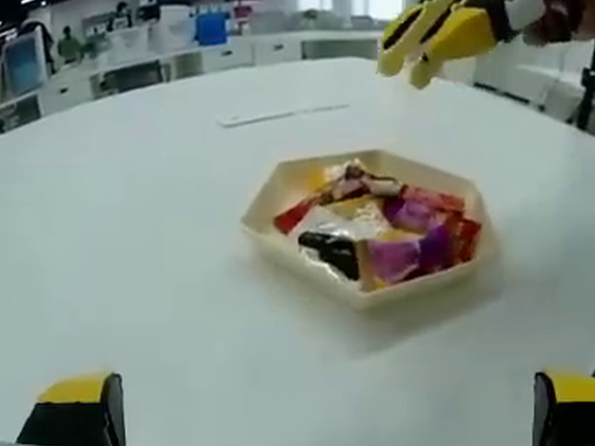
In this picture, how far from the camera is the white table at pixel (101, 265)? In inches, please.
It's roughly 10.8 in from the lens.

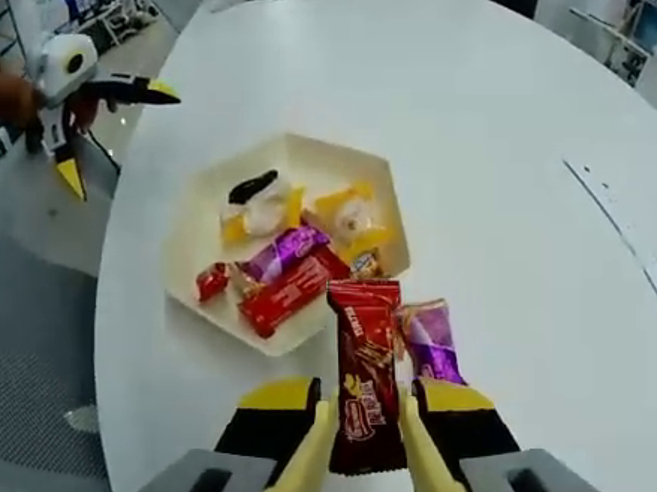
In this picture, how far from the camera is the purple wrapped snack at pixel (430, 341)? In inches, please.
It's roughly 8.0 in from the lens.

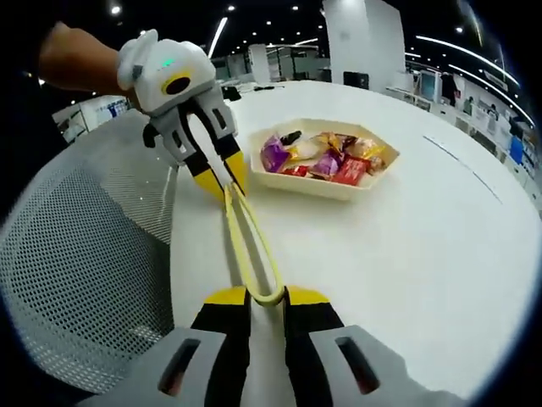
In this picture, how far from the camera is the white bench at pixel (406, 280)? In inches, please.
It's roughly 4.2 in from the lens.

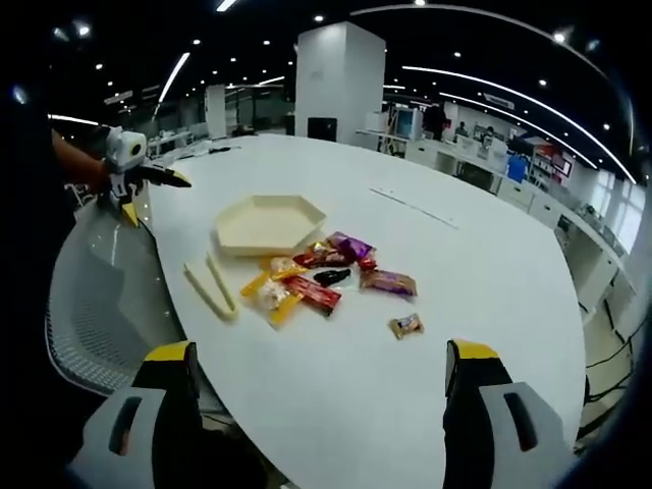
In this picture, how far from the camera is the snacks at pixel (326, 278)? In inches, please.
It's roughly 12.1 in from the lens.

